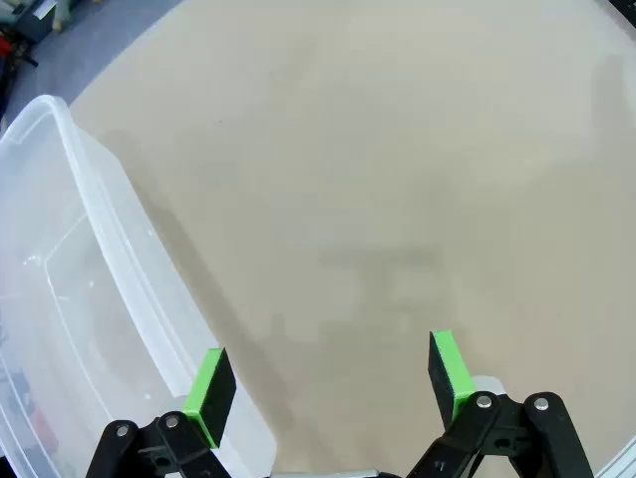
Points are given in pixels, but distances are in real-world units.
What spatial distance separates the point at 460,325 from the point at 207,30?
341 mm

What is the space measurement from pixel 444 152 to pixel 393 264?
91 millimetres

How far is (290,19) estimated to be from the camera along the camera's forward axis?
28.7 cm

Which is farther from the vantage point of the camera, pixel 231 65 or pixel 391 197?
pixel 231 65

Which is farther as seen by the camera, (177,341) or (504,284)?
(504,284)

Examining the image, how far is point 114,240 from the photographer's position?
174 mm

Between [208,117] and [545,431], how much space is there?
12.03 inches

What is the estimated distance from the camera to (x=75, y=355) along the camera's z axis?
0.281m

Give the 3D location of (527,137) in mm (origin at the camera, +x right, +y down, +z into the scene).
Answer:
(162, -79, 240)

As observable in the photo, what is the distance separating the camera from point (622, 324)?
0.208m

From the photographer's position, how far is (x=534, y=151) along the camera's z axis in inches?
9.38

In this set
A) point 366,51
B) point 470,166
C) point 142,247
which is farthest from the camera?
point 366,51

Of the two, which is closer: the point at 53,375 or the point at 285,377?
the point at 285,377

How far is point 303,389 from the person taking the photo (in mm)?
245

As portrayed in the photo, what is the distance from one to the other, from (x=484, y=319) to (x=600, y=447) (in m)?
0.170

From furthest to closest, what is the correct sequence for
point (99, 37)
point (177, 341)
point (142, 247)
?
point (99, 37) → point (142, 247) → point (177, 341)

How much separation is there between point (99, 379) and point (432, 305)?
0.968 feet

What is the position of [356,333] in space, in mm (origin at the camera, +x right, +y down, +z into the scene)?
(27, 66, 245)

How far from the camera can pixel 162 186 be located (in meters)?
0.285

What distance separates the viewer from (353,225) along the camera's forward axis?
0.836 ft

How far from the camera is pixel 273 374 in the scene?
0.250 meters

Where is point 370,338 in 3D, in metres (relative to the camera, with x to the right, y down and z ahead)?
(0.036, 0.069, 0.243)

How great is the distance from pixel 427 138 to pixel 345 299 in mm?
133
